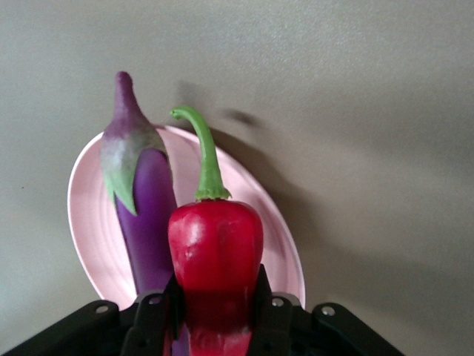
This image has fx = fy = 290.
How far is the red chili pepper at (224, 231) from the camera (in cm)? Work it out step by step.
Actual size ≈ 3.9 cm
Opposite edges: (168, 231), (262, 231)
Size in the image = 262 − 168 = 94 px
Depth = focal length × actual size / size in the image = 290 × 3.9 / 94 = 12.0 cm
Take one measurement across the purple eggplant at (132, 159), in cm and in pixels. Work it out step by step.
Actual size ≈ 8.9 cm
Opposite edges: (115, 91), (165, 284)
Size in the image = √((165 − 115)² + (284 − 91)²) = 199 px
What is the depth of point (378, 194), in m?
0.149
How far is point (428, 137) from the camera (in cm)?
13.1
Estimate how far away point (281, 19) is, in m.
0.142
